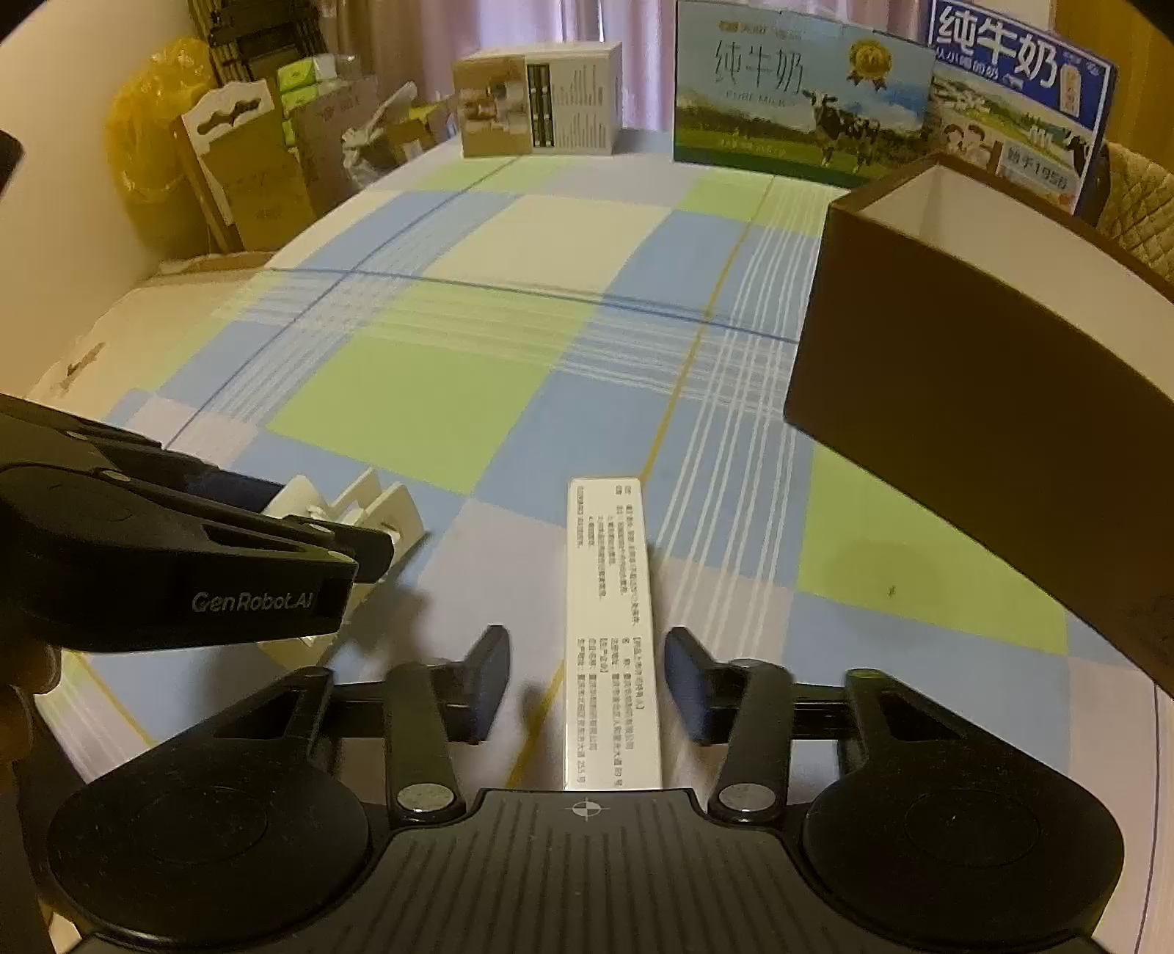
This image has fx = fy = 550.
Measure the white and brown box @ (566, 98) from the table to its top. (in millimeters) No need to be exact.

134 mm.

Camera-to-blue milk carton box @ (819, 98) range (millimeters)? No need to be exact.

414 mm.

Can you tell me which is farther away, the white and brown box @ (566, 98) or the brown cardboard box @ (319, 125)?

The brown cardboard box.

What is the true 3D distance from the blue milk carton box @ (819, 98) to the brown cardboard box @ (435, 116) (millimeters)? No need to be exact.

845 mm.

